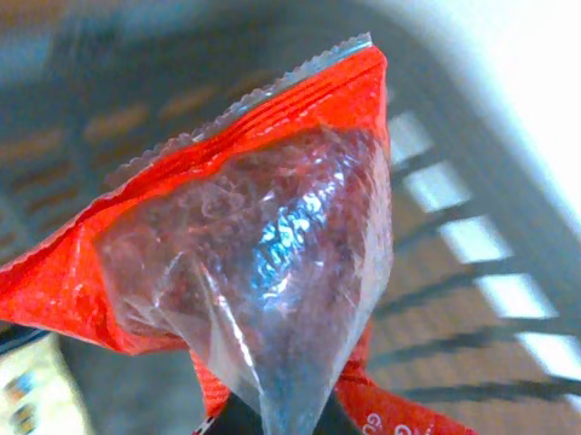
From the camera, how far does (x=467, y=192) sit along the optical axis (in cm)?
24.1

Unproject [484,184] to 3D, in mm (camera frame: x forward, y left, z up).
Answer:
(232, -115, 20)

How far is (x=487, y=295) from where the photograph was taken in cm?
25.2

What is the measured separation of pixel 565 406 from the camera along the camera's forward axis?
0.691ft

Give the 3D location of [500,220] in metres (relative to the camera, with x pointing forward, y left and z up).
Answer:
(0.227, -0.122, -0.002)

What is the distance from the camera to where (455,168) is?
24.6cm

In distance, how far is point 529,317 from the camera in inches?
9.12

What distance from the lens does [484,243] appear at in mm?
247

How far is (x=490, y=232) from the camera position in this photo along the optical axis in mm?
243

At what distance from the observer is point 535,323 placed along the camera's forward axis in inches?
9.02

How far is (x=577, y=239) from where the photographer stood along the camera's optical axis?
0.681 feet
